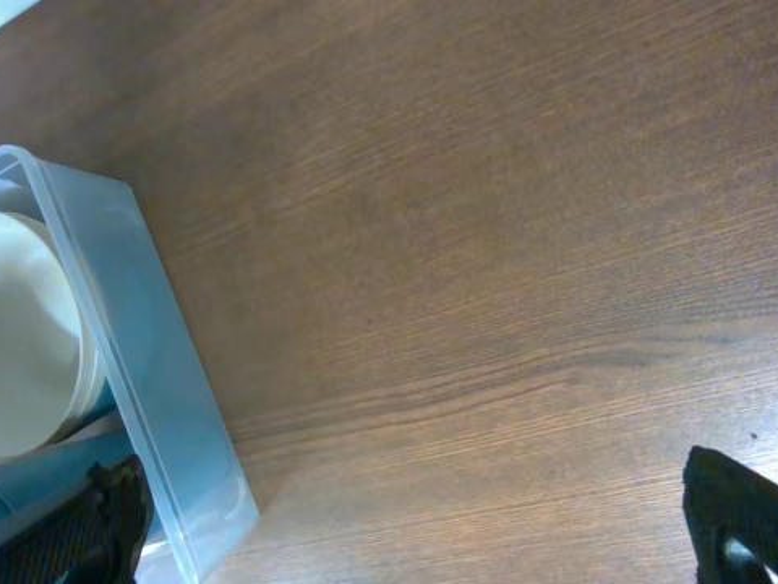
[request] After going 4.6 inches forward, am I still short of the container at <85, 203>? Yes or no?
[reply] Yes.
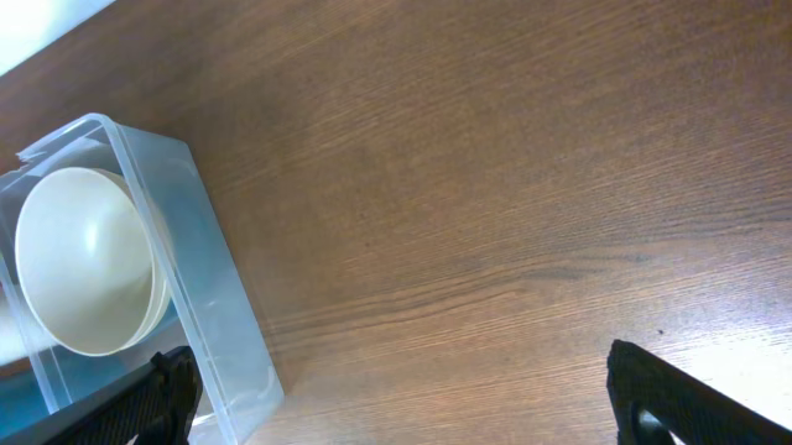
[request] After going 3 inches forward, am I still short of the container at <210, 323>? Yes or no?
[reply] Yes.
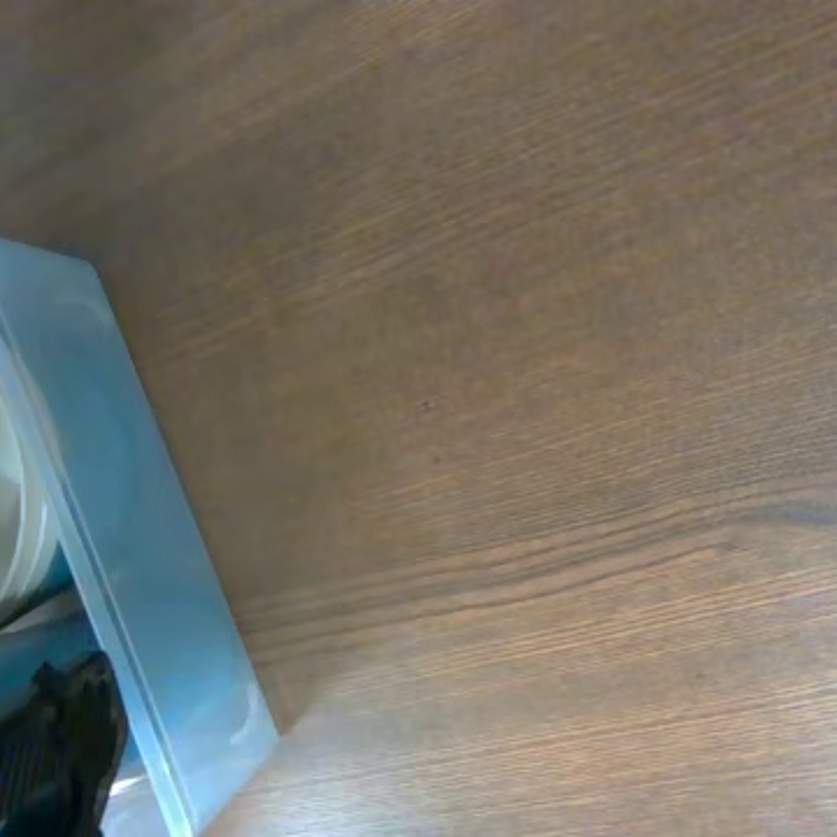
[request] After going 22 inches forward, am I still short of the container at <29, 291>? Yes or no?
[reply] No.
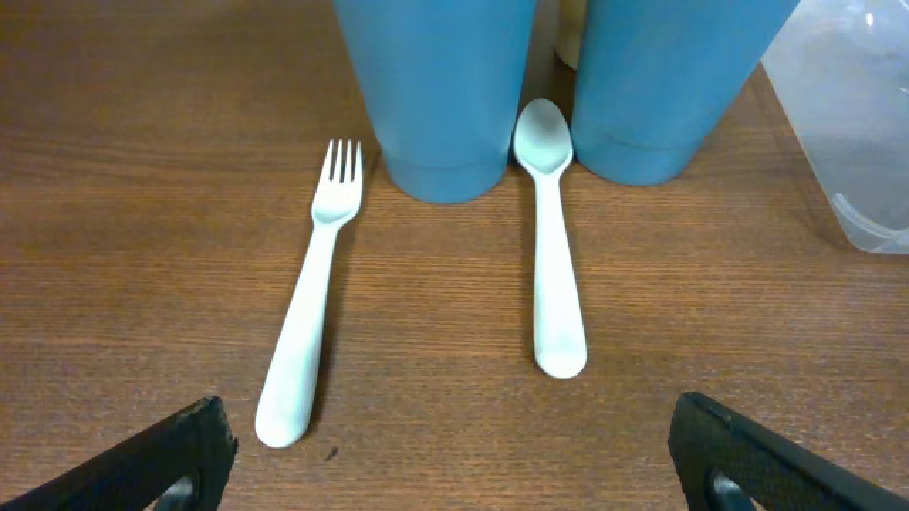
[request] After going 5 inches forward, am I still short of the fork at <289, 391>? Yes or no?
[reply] No.
